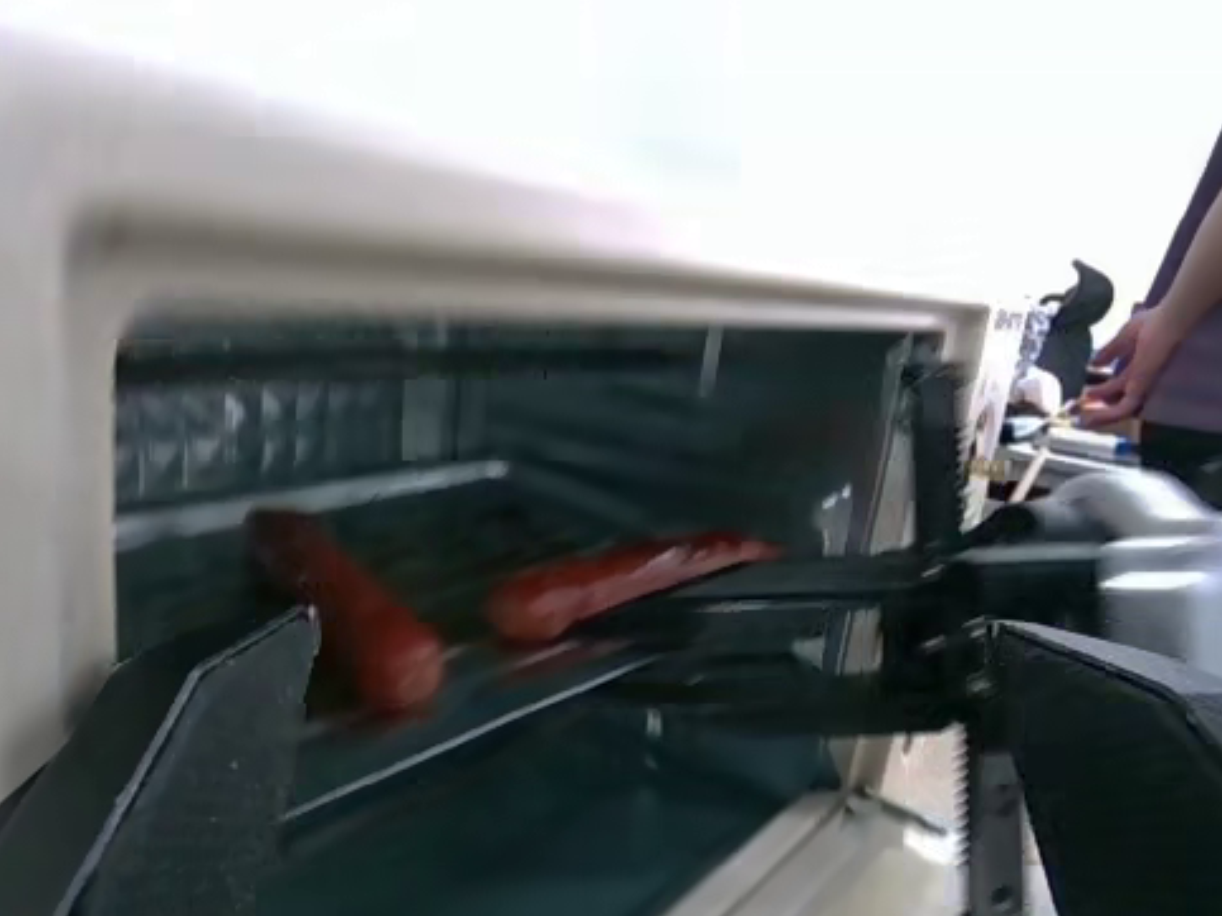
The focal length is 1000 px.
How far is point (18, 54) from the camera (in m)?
0.08
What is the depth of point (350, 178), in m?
0.11
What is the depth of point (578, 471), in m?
0.44
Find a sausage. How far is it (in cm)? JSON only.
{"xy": [542, 600], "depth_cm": 25.2}
